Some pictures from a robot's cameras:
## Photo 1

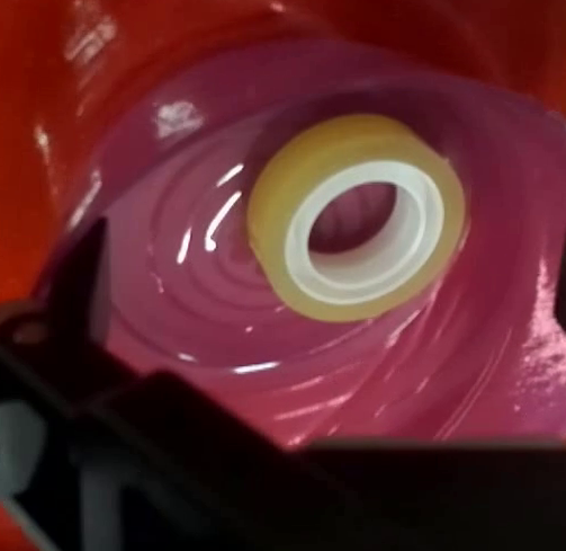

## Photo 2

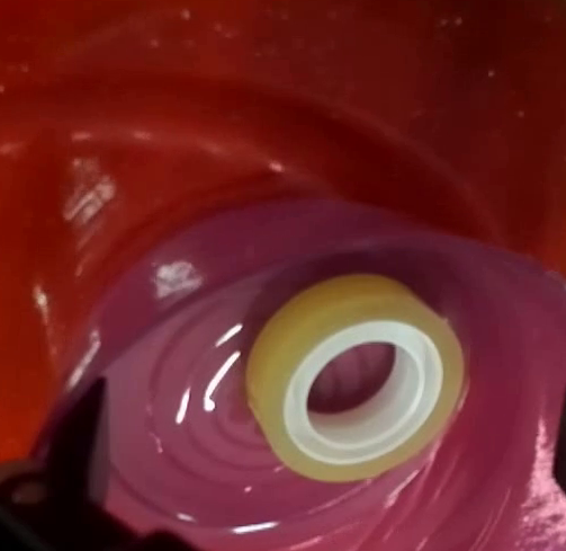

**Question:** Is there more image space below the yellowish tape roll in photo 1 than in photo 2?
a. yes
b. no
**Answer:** a

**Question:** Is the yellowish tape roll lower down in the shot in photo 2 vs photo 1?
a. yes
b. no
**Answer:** a

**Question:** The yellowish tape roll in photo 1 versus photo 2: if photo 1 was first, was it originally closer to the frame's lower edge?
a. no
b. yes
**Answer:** a

